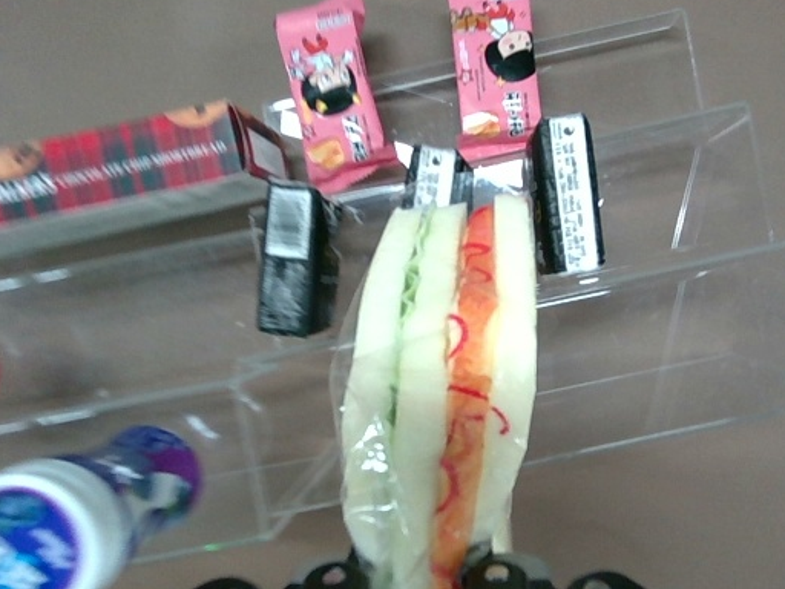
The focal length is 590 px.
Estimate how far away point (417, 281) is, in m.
0.170
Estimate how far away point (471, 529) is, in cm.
12.6
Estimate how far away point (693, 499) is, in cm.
42.5
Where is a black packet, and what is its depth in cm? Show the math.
Position in the image: (560, 148)
Opposite edges: (557, 117), (572, 271)
Span in the image = √((572 − 557)² + (271 − 117)²) = 155 px
Actual span ≈ 7.2 cm
Distance = focal length × actual span / span in the image = 590 × 7.2 / 155 = 27.4 cm
